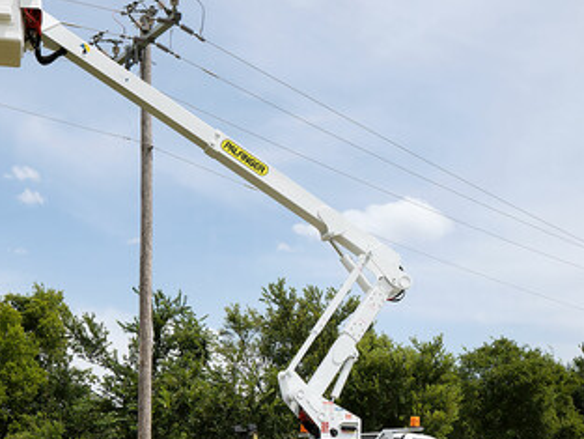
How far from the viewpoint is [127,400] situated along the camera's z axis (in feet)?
86.4

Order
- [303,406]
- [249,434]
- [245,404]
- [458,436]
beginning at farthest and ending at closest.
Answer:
[458,436] → [245,404] → [303,406] → [249,434]

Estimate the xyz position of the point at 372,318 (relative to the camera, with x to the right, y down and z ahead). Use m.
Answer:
(1.23, 1.54, 13.72)

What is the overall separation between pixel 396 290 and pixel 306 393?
2402mm

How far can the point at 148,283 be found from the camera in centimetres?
1568

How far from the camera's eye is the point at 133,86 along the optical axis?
39.1ft

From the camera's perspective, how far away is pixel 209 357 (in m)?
25.7

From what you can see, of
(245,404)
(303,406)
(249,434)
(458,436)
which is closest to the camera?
(249,434)

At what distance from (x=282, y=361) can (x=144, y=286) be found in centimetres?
956

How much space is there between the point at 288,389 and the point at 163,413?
1170cm

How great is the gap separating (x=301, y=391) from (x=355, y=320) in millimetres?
1558

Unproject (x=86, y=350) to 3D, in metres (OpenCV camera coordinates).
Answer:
(-6.87, 4.38, 28.61)

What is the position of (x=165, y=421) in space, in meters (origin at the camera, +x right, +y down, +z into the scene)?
(-3.44, 5.47, 23.34)

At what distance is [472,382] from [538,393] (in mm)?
2398

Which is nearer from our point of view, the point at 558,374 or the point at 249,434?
the point at 249,434

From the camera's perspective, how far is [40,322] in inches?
1388

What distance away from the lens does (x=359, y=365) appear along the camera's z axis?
24.3 m

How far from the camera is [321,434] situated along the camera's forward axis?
1258 cm

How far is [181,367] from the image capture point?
2517 centimetres

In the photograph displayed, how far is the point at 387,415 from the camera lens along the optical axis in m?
24.2

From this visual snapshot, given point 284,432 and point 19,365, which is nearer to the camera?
point 284,432

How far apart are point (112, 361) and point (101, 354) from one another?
1.24 m

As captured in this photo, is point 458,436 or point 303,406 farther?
point 458,436
